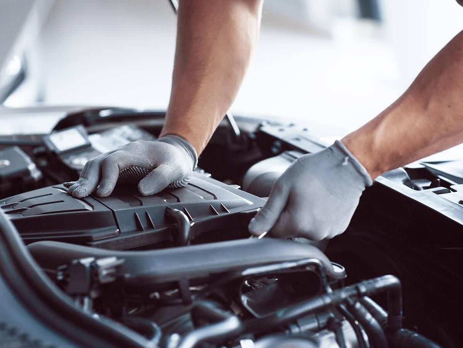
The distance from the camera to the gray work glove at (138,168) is 116.9 cm.
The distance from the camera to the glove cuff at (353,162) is 106.8 cm.
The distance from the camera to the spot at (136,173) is 116.7 cm.
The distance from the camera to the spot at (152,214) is 105.0 cm.
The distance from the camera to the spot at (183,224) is 100.6 cm.
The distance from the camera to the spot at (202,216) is 106.2 cm.
